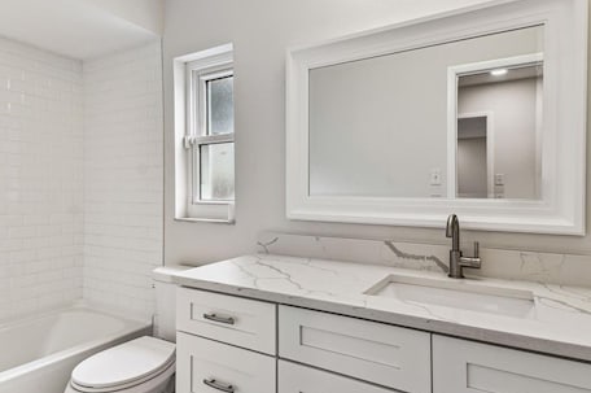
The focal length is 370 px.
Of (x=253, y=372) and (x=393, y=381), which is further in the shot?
(x=253, y=372)

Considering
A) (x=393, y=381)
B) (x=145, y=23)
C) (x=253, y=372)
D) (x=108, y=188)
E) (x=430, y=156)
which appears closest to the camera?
(x=393, y=381)

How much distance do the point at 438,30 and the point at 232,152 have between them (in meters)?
1.24

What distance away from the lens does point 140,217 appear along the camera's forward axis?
236 cm

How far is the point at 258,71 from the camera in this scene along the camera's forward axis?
6.07ft

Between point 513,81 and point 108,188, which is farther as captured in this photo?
point 108,188

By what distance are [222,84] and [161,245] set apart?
1.05 meters

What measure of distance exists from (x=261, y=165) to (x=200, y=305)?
782 millimetres

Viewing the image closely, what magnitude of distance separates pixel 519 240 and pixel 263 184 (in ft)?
3.63

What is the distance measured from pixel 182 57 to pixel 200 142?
0.50 metres

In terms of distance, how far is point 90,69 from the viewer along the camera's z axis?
2.57 metres

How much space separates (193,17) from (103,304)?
6.38 ft

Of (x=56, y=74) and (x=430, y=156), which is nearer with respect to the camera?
(x=430, y=156)

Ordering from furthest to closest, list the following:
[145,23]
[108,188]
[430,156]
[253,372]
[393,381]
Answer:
1. [108,188]
2. [145,23]
3. [430,156]
4. [253,372]
5. [393,381]

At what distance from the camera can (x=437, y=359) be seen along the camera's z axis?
920 millimetres

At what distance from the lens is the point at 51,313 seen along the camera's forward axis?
238 cm

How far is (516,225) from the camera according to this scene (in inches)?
51.1

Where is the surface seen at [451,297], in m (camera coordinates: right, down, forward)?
(0.54, 0.35, 1.29)

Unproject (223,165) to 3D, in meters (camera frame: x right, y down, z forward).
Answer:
(-0.43, -0.19, 2.20)

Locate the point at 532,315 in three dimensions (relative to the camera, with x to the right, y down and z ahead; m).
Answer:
(0.65, 0.33, 1.03)

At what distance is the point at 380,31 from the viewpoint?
4.97ft

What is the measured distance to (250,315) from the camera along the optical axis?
1.20 metres

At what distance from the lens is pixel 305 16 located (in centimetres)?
171
